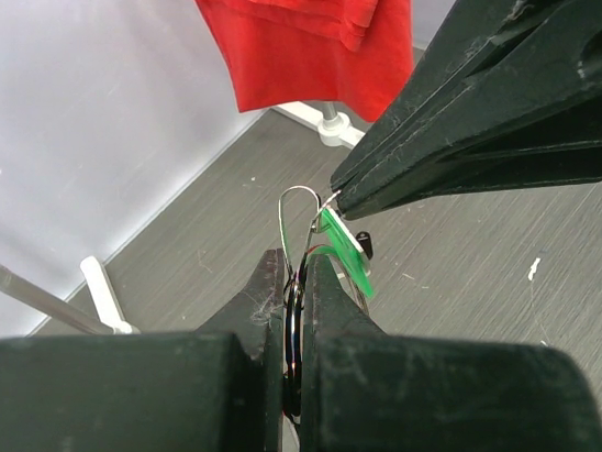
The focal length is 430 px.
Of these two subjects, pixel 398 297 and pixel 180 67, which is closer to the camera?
pixel 398 297

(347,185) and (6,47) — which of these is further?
(6,47)

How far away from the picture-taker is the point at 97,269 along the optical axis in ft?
2.403

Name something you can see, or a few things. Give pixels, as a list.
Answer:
- key (343, 255)
- keyring (299, 188)

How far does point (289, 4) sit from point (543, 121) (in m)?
0.437

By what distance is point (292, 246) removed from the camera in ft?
2.158

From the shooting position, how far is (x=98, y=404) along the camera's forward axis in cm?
3.3

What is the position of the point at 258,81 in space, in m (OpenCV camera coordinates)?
(-0.063, -0.214, 0.632)

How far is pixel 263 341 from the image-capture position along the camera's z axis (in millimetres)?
75

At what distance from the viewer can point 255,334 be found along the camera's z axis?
80 millimetres

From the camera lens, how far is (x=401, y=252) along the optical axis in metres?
0.594

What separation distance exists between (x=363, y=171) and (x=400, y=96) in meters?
0.023

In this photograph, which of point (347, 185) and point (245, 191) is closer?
point (347, 185)

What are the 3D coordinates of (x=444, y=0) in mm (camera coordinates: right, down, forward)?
(252, -396, 740)

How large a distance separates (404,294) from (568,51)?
0.511 m

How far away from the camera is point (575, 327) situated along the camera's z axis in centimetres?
47.8

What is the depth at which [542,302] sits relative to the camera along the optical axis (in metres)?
0.502

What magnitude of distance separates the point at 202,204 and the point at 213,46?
0.273 meters
